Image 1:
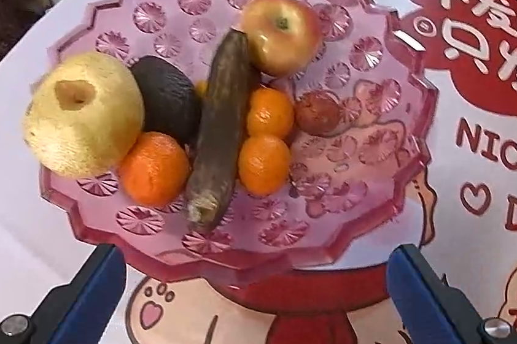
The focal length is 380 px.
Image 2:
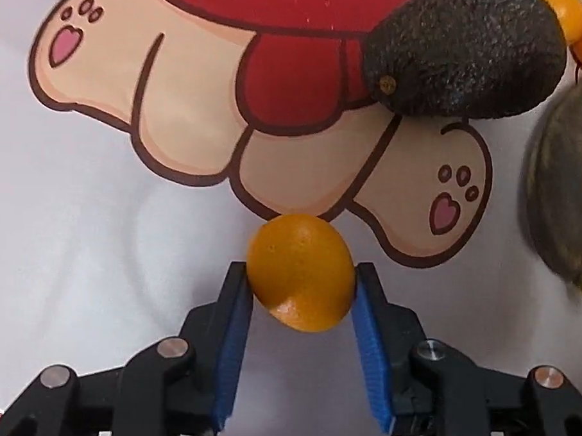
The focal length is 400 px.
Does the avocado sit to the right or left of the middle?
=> right
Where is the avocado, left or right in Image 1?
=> left
